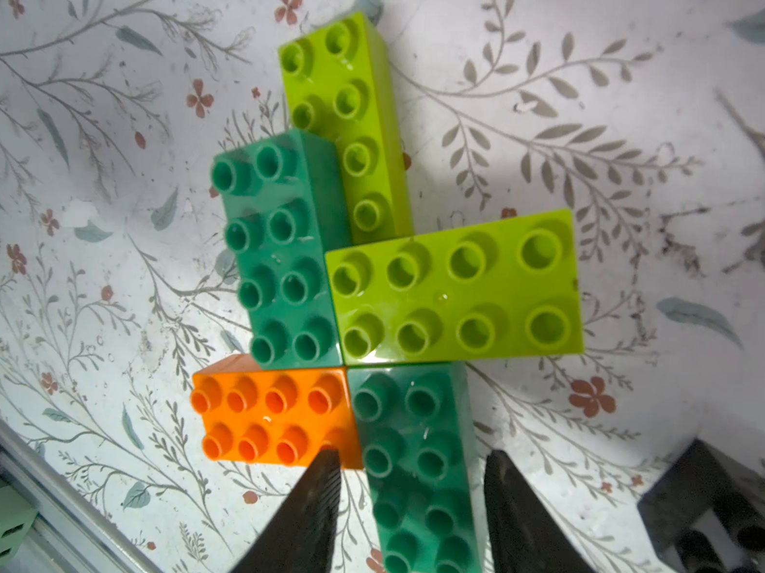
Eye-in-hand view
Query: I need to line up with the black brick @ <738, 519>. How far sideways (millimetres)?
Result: 87 mm right.
